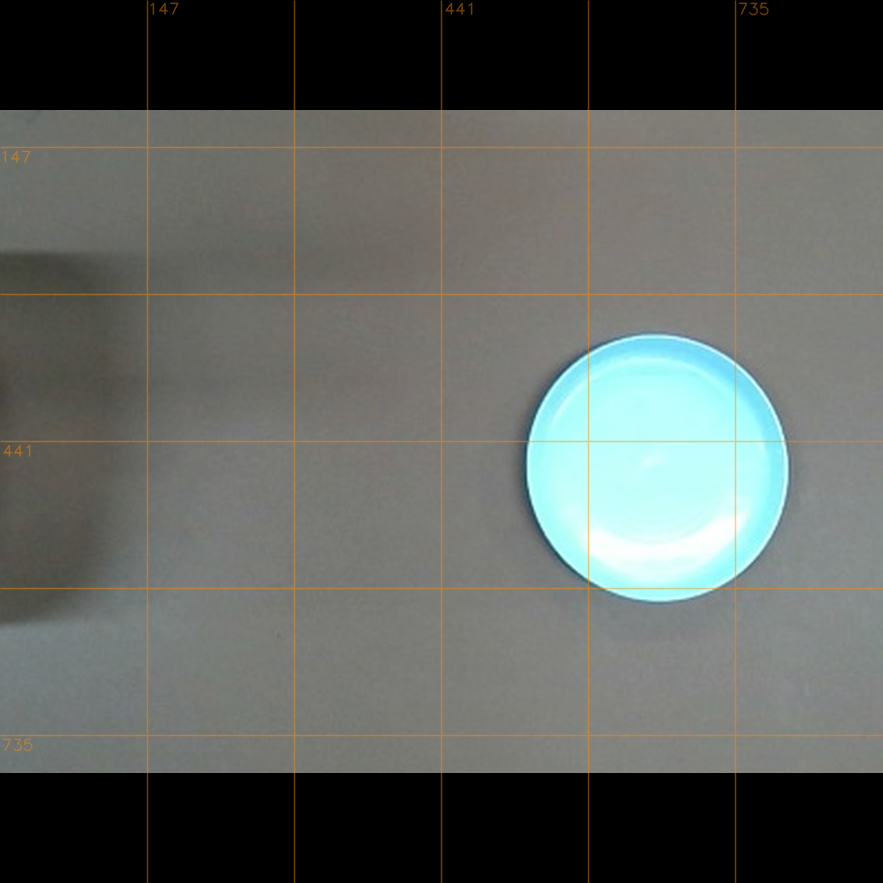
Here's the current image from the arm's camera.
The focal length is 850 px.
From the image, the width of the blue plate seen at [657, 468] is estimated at seven inches.
